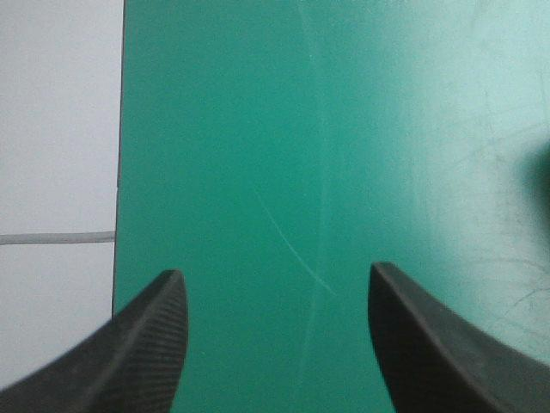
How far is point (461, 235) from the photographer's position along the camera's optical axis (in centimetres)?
29.4

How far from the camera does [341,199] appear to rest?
32.4cm

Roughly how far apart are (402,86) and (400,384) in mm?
261

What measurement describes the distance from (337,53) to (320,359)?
23.4 cm

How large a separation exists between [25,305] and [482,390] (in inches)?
17.72

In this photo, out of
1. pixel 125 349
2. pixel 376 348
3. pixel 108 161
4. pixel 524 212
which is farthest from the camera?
pixel 108 161

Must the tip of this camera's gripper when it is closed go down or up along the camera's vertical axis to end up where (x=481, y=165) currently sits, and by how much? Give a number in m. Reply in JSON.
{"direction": "up", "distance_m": 0.045}

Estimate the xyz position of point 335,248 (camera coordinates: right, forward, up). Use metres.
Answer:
(0.049, 0.322, -0.048)

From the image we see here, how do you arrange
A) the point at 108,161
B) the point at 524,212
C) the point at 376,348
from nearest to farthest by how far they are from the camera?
the point at 376,348 → the point at 524,212 → the point at 108,161

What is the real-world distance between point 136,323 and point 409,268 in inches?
9.88

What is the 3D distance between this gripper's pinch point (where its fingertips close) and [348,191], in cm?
21.3

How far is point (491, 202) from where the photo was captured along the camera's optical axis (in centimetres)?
29.0

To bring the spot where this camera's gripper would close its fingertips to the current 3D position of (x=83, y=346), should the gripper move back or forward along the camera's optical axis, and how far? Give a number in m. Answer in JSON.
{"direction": "back", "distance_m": 0.039}

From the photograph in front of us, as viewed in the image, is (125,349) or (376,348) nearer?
(125,349)

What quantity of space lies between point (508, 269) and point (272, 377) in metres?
0.185

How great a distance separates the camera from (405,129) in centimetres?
31.4

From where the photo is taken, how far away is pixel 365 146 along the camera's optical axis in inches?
12.68

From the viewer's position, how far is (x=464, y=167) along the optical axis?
29.8cm

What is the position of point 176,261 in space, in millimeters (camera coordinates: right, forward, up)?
(-81, 366, -65)

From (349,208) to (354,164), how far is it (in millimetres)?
34

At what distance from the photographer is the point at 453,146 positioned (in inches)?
11.87

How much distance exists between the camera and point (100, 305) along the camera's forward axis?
387mm

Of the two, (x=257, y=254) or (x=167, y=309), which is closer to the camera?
(x=167, y=309)

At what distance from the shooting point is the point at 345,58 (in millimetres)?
334

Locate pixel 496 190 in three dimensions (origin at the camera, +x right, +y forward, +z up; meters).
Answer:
(0.152, 0.290, -0.003)

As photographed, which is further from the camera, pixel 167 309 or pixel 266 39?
pixel 266 39

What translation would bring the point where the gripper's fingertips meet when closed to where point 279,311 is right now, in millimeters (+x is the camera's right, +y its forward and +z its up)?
(5, 211, -67)
